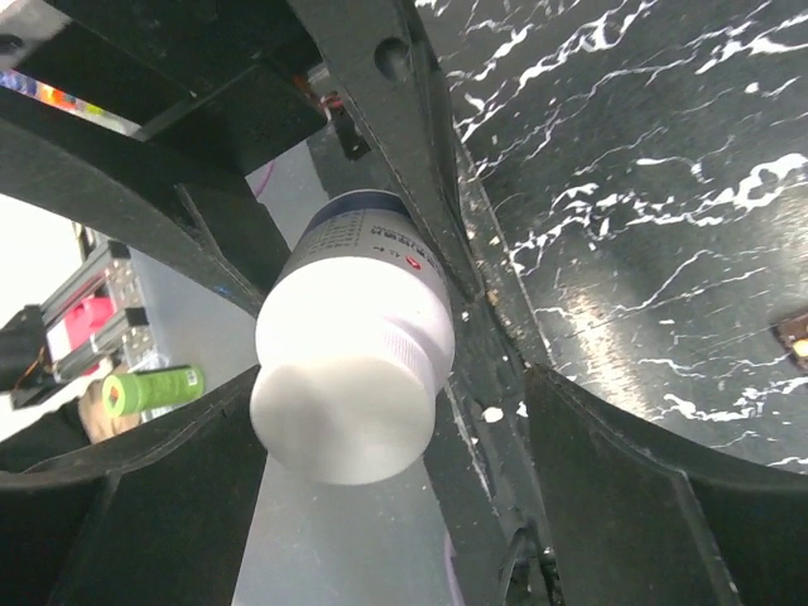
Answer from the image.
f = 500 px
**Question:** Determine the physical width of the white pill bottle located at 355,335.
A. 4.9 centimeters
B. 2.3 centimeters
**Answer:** A

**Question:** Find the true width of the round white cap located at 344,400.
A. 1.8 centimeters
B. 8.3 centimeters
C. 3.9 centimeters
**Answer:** C

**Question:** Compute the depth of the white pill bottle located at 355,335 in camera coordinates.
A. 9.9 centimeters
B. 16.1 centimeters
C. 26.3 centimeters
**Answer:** A

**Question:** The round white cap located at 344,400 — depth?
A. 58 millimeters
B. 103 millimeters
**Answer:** B

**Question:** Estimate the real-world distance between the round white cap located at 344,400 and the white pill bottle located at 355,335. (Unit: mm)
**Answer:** 15 millimeters.

